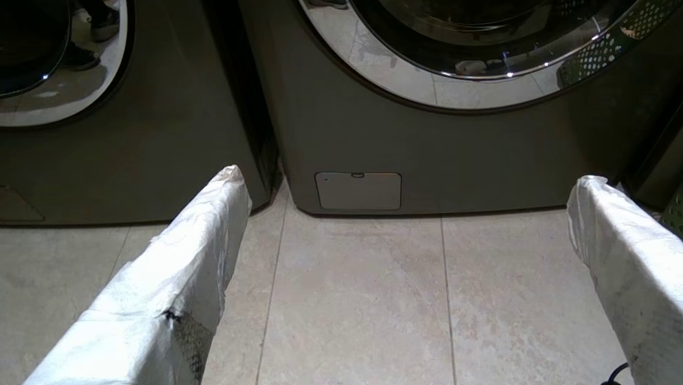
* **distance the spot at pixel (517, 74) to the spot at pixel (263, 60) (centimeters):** 36.7
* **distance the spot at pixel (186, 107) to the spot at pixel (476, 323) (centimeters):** 61.1
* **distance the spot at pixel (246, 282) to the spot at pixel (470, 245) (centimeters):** 44.6
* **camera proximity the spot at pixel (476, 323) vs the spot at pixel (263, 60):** spot at pixel (263, 60)
